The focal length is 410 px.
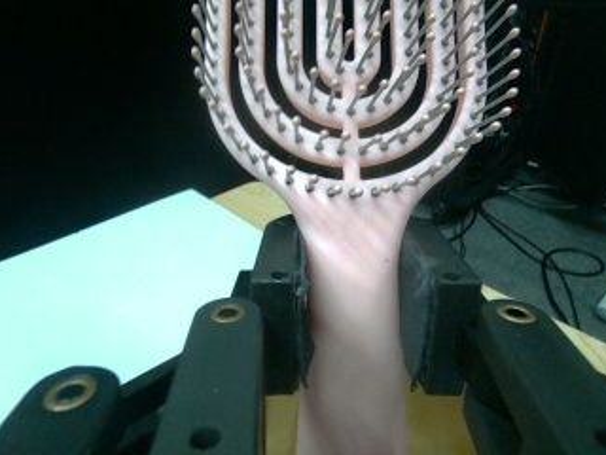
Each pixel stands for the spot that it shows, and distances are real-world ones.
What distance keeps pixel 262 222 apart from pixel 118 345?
0.572 ft

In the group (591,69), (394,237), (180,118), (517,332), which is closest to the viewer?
(517,332)

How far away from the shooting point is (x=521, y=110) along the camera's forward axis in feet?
5.406

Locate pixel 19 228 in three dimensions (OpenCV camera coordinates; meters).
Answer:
(-0.338, 0.001, 0.491)

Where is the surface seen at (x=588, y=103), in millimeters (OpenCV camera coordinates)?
(937, -408, 1336)

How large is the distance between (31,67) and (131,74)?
11.1cm

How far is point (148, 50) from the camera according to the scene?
0.530 meters

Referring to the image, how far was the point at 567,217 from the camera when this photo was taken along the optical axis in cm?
157.7

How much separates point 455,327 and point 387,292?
1.9cm

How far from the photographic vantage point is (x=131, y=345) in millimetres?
271

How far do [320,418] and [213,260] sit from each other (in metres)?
0.269

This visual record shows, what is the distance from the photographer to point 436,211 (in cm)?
149.7

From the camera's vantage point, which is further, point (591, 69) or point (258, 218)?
point (591, 69)

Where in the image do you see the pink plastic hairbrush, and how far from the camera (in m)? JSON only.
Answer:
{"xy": [351, 143], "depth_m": 0.090}

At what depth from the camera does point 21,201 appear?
48.3cm

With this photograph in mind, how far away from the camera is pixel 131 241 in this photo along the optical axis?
374mm

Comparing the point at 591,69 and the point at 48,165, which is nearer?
the point at 48,165

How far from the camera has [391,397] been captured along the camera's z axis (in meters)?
0.090
